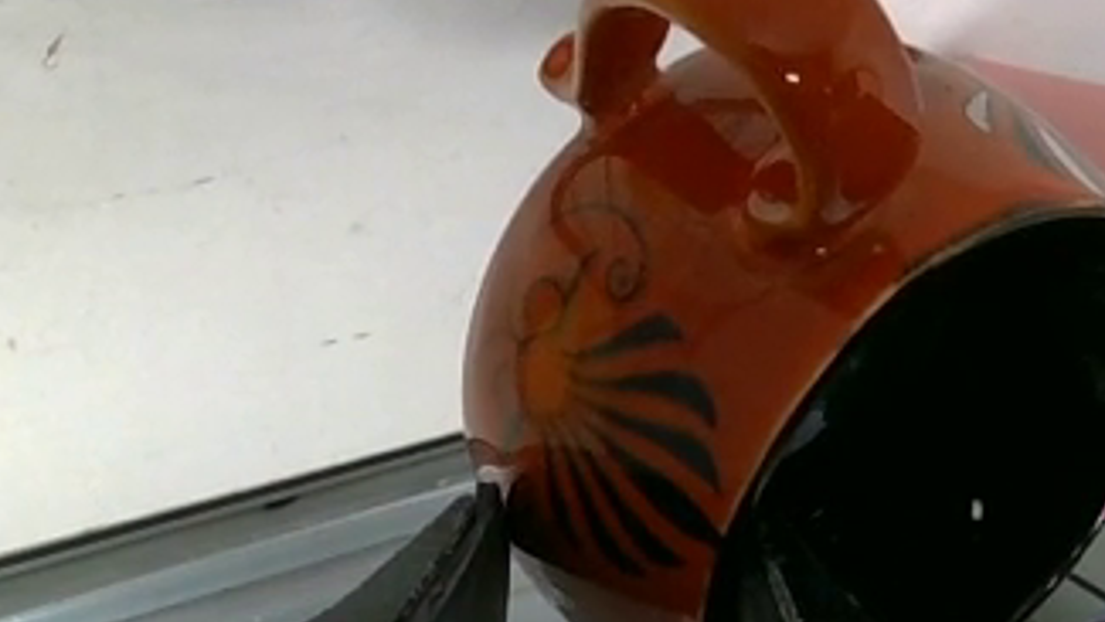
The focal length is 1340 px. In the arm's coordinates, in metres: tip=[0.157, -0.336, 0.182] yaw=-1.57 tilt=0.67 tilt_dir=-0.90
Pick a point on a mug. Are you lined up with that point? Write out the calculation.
Mug: at (766, 297)
Where the gripper would land if it went straight down: (615, 523)
Gap right in the image ≈ 0.007 m
Gap up in the image ≈ 0.033 m
Image right, in the arm's axes = (cos(yaw), sin(yaw)) = (cos(-1.57), sin(-1.57)) = (0.001, -1.000)
Image up, in the arm's axes = (-sin(yaw), cos(yaw)) = (1.000, 0.001)
Move = gap right × image right + gap up × image up = 0.007 × (0.001, -1.000) + 0.033 × (1.000, 0.001) = (0.033, -0.007) m
New position = tip + move = (0.157, -0.336) + (0.033, -0.007) = (0.190, -0.343) m
Length of the move = √(0.033² + (-0.007)²) = 0.034 m
Lined up (within 0.02 m)? 0.034 ≥ 0.02, so no
